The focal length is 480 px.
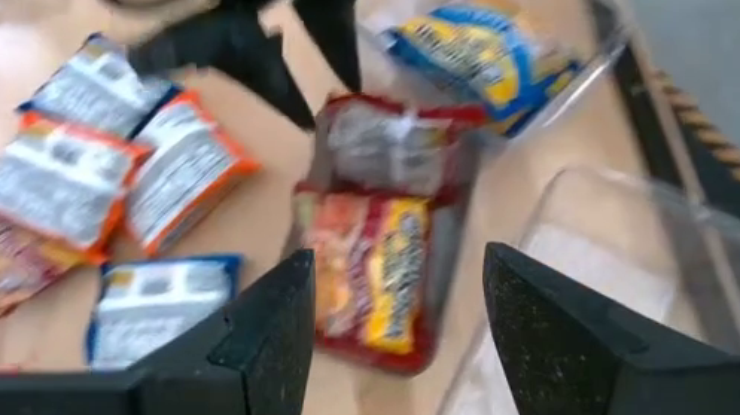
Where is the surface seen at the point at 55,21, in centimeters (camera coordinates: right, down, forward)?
(-36.9, -21.9, 54.4)

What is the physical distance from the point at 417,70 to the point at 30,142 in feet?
1.19

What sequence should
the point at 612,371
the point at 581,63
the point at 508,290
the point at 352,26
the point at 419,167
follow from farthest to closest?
the point at 581,63 > the point at 419,167 > the point at 352,26 > the point at 508,290 > the point at 612,371

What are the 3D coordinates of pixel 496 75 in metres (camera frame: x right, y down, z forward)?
(0.099, -0.104, 0.380)

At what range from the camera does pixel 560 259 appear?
0.43m

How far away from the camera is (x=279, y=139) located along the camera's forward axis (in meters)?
0.48

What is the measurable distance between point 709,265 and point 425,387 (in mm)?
261

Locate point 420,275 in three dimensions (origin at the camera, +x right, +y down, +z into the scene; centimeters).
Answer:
(3.7, 5.0, 35.7)

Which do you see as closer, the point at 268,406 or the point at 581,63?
the point at 268,406

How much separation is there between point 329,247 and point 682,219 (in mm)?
311

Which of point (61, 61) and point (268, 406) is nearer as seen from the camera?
point (268, 406)

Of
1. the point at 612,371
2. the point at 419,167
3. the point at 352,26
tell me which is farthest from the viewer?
the point at 419,167

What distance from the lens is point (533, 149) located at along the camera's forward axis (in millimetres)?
461

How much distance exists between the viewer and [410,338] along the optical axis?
1.129 feet

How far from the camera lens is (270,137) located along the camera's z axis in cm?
48.6

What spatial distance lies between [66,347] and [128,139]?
20.3 cm

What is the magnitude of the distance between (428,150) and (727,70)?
53.24 inches

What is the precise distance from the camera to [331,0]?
298 millimetres

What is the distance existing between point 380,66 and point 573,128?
0.653 ft

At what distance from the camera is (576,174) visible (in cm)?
45.2

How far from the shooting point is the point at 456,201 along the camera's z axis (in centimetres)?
43.9

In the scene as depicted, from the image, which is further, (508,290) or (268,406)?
(508,290)

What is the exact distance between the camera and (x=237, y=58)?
0.26 m
